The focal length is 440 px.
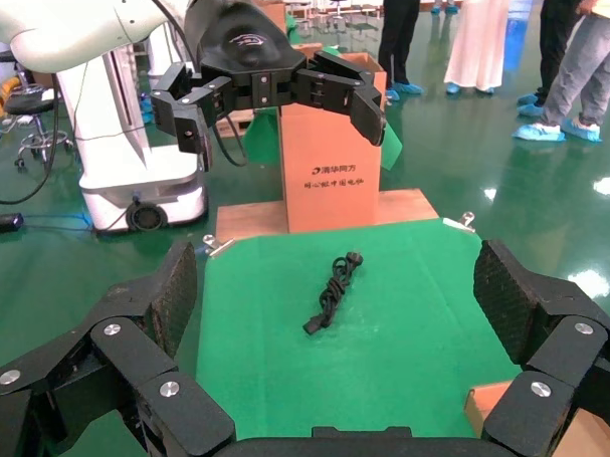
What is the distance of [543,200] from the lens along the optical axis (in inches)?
89.20

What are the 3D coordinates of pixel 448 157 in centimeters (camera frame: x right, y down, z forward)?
(89.7, -44.6, 272.9)

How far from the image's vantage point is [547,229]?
2.053 metres

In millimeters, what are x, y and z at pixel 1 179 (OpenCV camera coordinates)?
(-1897, -308, 2742)

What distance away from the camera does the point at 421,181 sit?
8.169 ft

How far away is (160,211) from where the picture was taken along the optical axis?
213.1 cm

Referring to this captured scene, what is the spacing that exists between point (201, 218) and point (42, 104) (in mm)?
1622

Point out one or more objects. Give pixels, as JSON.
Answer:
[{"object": "power cord", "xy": [332, 292]}]

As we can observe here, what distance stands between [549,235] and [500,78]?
2.321 meters

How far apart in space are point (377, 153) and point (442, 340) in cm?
112.9

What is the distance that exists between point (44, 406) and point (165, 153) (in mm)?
2331

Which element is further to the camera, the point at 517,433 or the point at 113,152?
the point at 113,152

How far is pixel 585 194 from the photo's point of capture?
2.300 meters

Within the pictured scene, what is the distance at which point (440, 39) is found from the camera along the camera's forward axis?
488.4 cm

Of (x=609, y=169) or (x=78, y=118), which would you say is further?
(x=609, y=169)

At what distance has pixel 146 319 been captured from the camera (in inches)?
4.18

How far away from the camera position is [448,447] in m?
0.066

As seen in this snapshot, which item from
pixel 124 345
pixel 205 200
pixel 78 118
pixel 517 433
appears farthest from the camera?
pixel 205 200
